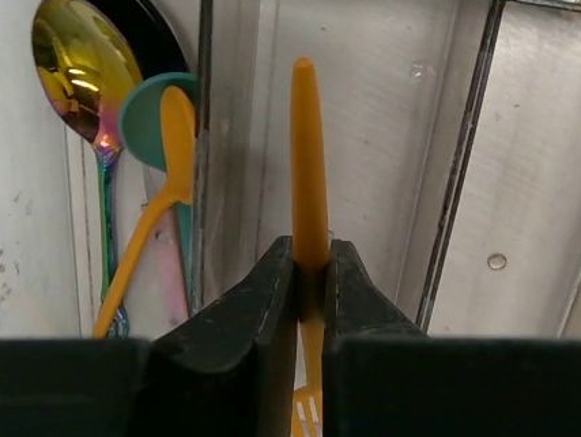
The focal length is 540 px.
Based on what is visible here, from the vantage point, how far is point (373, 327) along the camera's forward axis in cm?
8.5

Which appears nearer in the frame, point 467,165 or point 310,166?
point 310,166

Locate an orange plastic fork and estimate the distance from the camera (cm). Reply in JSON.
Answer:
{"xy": [306, 146], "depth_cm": 12.2}

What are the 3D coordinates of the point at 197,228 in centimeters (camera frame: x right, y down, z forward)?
(-3.0, 0.3, 17.7)

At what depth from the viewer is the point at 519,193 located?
0.715 feet

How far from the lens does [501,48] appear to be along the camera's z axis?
194 millimetres

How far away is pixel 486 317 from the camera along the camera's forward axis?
0.804 feet

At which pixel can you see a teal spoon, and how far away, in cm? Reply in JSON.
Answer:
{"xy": [144, 119], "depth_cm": 19.9}

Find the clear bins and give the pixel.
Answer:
(358, 11)

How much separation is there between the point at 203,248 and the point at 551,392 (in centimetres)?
15.7

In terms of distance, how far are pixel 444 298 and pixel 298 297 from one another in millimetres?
132

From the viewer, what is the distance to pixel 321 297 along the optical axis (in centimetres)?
13.4

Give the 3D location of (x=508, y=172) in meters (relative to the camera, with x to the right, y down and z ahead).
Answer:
(0.090, -0.019, 0.214)

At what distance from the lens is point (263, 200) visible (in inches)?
9.24

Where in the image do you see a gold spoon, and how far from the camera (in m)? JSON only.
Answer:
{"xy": [78, 68], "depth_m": 0.191}

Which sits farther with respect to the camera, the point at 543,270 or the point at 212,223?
the point at 543,270

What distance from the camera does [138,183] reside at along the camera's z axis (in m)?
0.237

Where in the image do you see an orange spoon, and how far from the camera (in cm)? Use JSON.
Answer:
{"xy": [177, 138], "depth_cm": 19.7}

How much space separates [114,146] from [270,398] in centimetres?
16.0

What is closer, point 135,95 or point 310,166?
point 310,166

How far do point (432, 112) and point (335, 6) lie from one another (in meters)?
0.056

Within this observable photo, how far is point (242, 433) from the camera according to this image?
6.9cm
